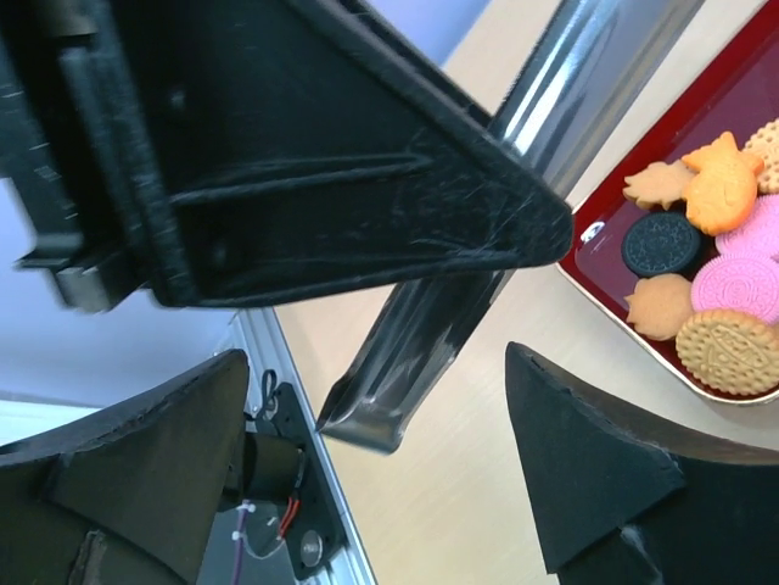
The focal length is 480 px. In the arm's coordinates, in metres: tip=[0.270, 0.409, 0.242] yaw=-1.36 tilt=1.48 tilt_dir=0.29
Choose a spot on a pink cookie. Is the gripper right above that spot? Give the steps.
Pink cookie: at (743, 283)
Going straight down, the gripper lands at: (631, 468)
Offset right in the picture ≈ 0.089 m
Offset up in the picture ≈ 0.070 m
Picture right, in the arm's axes = (cos(yaw), sin(yaw)) = (cos(-1.36), sin(-1.36)) = (0.209, -0.978)
Picture up, in the arm's axes = (-sin(yaw), cos(yaw)) = (0.978, 0.209)
Move = offset right × picture right + offset up × picture up = 0.089 × (0.209, -0.978) + 0.070 × (0.978, 0.209) = (0.087, -0.072) m
Target = tip + move = (0.270, 0.409) + (0.087, -0.072) = (0.357, 0.337) m
Distance to move = √(0.087² + (-0.072)²) = 0.113 m
Lined up (within 0.02 m)? 0.113 ≥ 0.02, so no
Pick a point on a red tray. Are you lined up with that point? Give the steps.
Red tray: at (734, 96)
Going straight down, the gripper lands at: (631, 468)
Offset right in the picture ≈ 0.128 m
Offset up in the picture ≈ 0.203 m
Picture right, in the arm's axes = (cos(yaw), sin(yaw)) = (cos(-1.36), sin(-1.36)) = (0.209, -0.978)
Picture up, in the arm's axes = (-sin(yaw), cos(yaw)) = (0.978, 0.209)
Move = offset right × picture right + offset up × picture up = 0.128 × (0.209, -0.978) + 0.203 × (0.978, 0.209) = (0.225, -0.083) m
Target = tip + move = (0.270, 0.409) + (0.225, -0.083) = (0.495, 0.326) m
Distance to move = √(0.225² + (-0.083)²) = 0.240 m
Lined up (within 0.02 m)? 0.240 ≥ 0.02, so no
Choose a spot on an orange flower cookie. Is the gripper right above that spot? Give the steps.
Orange flower cookie: at (659, 185)
Going straight down, the gripper lands at: (631, 468)
Offset right in the picture ≈ 0.071 m
Offset up in the picture ≈ 0.152 m
Picture right, in the arm's axes = (cos(yaw), sin(yaw)) = (cos(-1.36), sin(-1.36)) = (0.209, -0.978)
Picture up, in the arm's axes = (-sin(yaw), cos(yaw)) = (0.978, 0.209)
Move = offset right × picture right + offset up × picture up = 0.071 × (0.209, -0.978) + 0.152 × (0.978, 0.209) = (0.163, -0.038) m
Target = tip + move = (0.270, 0.409) + (0.163, -0.038) = (0.433, 0.371) m
Distance to move = √(0.163² + (-0.038)²) = 0.167 m
Lined up (within 0.02 m)? 0.167 ≥ 0.02, so no
